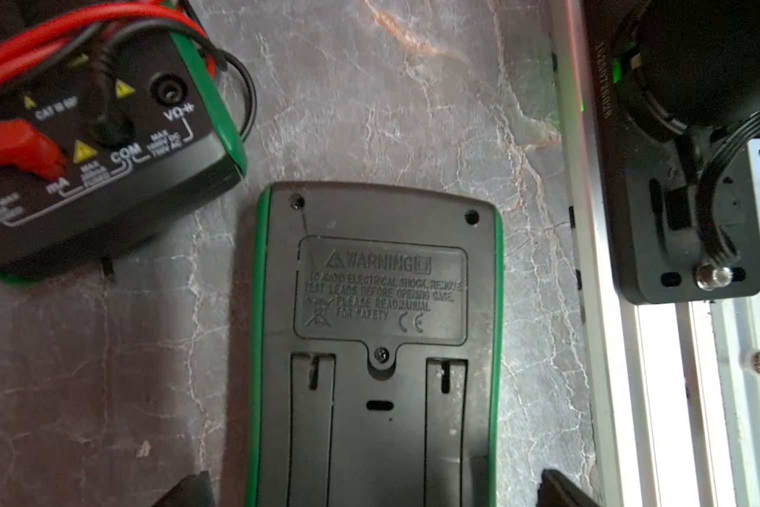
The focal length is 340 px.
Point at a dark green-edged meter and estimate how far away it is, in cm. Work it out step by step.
Pixel: (377, 280)
Edges: (252, 390), (497, 394)
Apparent size = sqrt((497 - 252)^2 + (394 - 390)^2) = 245 px
Actual size: about 8.6 cm
Depth = focal length * actual size / apparent size = 340 * 8.6 / 245 = 11.9 cm
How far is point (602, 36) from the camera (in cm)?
15.6
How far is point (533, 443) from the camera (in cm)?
14.8
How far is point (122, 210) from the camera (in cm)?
9.8
